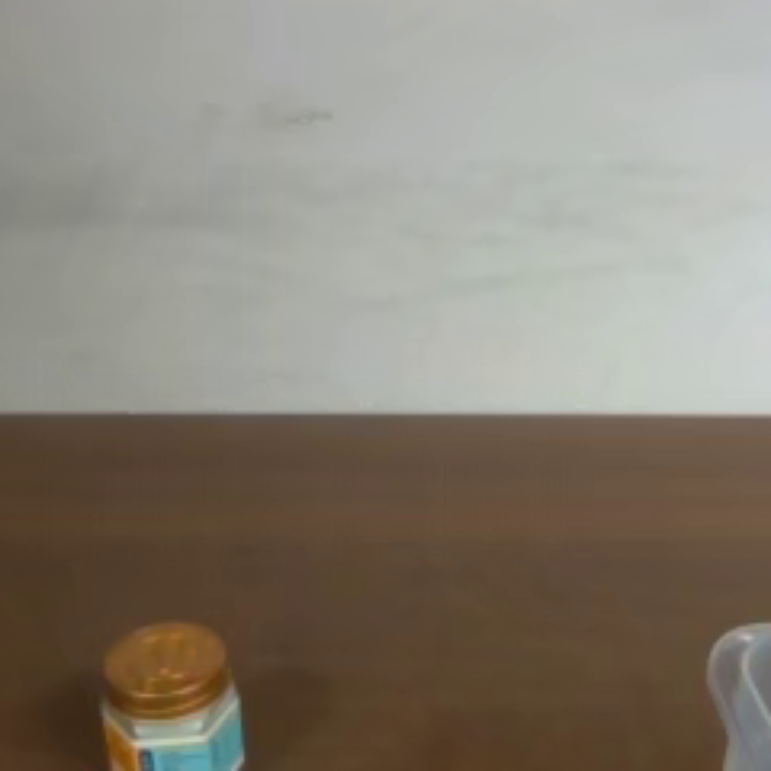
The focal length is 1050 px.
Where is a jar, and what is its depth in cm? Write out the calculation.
Position in the image: (171, 698)
Opposite edges: (104, 716), (239, 716)
Size in pixels = 239 − 104 = 135 px
Actual size ≈ 4.2 cm
Depth = focal length × actual size / size in pixels = 1050 × 4.2 / 135 = 32.7 cm
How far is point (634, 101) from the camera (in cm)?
55.0
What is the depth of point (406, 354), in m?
0.618
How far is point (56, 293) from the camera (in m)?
0.598
